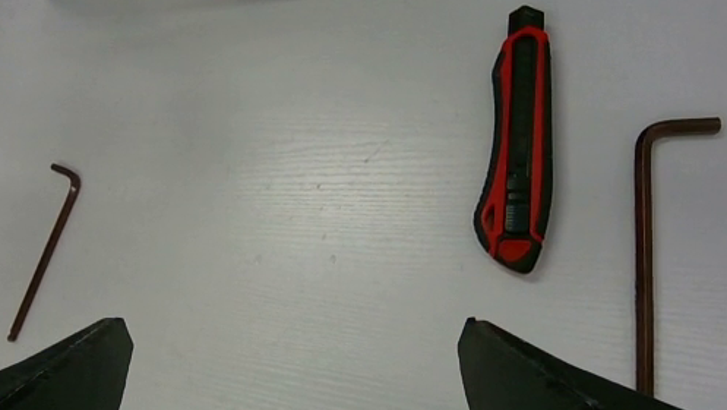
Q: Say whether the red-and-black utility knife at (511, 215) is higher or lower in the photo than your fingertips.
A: The red-and-black utility knife at (511, 215) is higher in the photo.
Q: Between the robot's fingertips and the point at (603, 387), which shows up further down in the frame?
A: The point at (603, 387) is further down in the frame.
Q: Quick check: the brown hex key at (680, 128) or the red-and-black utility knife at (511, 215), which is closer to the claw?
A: The red-and-black utility knife is the closer one.
